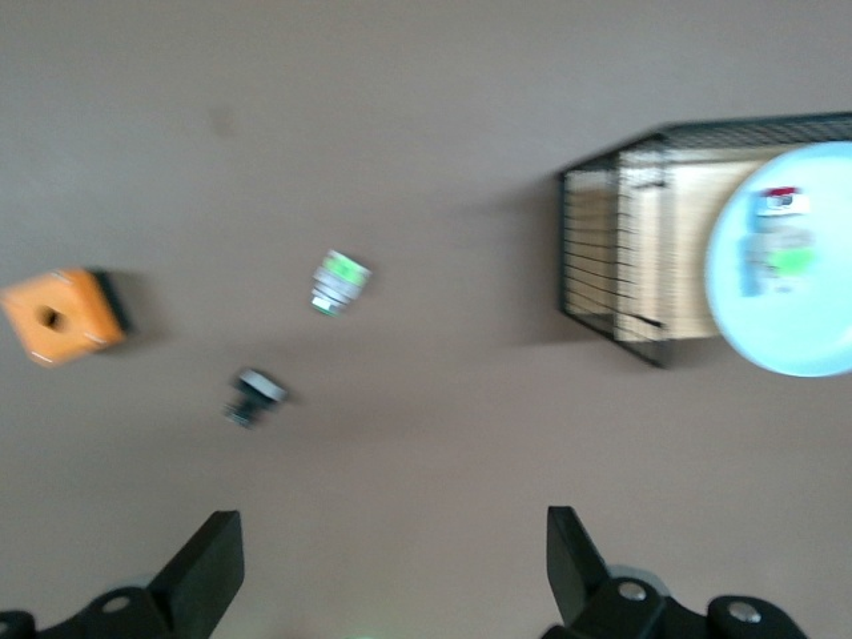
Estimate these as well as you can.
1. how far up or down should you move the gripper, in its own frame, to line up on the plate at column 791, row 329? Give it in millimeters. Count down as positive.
-35
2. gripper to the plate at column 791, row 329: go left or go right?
right
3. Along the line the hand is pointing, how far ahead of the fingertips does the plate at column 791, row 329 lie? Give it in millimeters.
268
